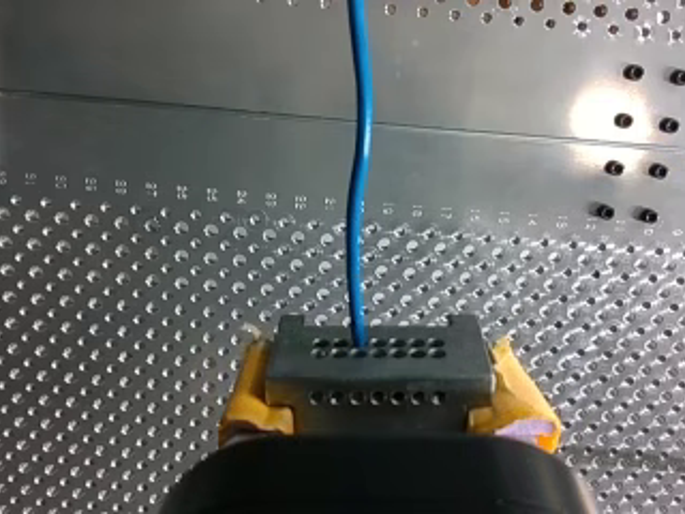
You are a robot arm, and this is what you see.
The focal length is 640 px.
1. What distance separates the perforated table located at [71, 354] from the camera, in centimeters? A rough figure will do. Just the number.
48
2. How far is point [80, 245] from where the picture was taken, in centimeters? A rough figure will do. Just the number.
45
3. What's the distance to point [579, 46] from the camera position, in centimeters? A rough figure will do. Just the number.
41
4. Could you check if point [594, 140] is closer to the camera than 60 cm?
yes
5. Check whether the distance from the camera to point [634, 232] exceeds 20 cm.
yes
